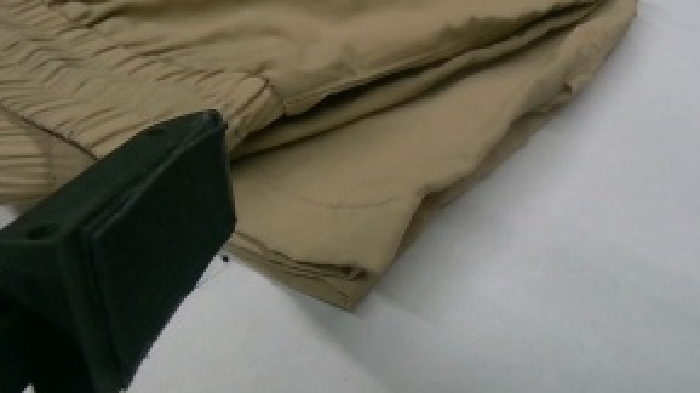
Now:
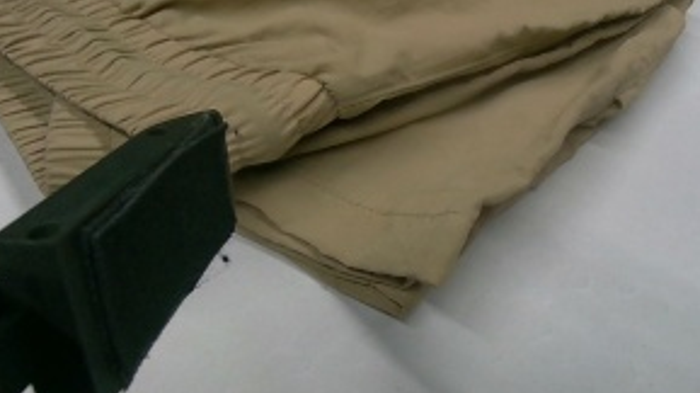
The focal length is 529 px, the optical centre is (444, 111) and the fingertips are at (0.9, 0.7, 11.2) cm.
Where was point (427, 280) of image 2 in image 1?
[368, 267]
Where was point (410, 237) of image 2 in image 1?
[354, 226]
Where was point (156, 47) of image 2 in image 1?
[103, 54]
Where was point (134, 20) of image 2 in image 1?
[81, 29]
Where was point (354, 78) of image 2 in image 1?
[298, 74]
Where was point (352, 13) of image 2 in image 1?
[306, 13]
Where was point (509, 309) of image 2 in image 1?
[460, 294]
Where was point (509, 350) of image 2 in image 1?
[459, 335]
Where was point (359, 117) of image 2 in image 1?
[308, 113]
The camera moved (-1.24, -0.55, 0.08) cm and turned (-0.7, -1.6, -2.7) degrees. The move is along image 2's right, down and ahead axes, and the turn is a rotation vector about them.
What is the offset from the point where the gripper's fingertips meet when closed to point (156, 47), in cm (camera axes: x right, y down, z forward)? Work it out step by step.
Match in image 1: (103, 54)
Lens distortion: small
Without the rotation = (103, 54) rotated by (0.7, 1.6, 2.7) degrees = (126, 33)
Disparity in x = 126 - 156 = -30 px
Pixels from centre = 126 - 444 = -318 px
Depth = (focal length * move right - pixels from centre * move ahead) / disparity = (529 * (-1.24) - (-318) * 0.08) / (-30) = (-655.96 - (-25.44)) / (-30) = -630.52 / (-30) = 21.0 cm
Right of the camera: about -11.6 cm
Down from the camera: about -2.5 cm
From the fingertips = (right, down, depth) - fingertips = (-11.6, -2.5, 21.0) - (0.9, 0.7, 11.2) = (-12.5, -3.2, 9.8) cm
Is that point where the fingertips would close? no
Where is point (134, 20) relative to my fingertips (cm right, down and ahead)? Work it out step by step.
Match in image 1: (81, 29)
Lens distortion: small
Without the rotation = (81, 29) rotated by (0.7, 1.6, 2.7) degrees = (106, 8)
Disparity in x = 106 - 134 = -28 px
Pixels from centre = 106 - 444 = -338 px
Depth = (focal length * move right - pixels from centre * move ahead) / disparity = (529 * (-1.24) - (-338) * 0.08) / (-28) = (-655.96 - (-27.04)) / (-28) = -628.92 / (-28) = 22.5 cm
Right of the camera = (x - centre x) * depth / focal length = (134 - 444) * 22.5 / 529 = -13.2 cm
Down from the camera = (y - centre y) * depth / focal length = (20 - 111) * 22.5 / 529 = -3.9 cm
From the fingertips = (right, down, depth) - fingertips = (-13.2, -3.9, 22.5) - (0.9, 0.7, 11.2) = (-14.1, -4.6, 11.3) cm
Is that point where the fingertips would close? no
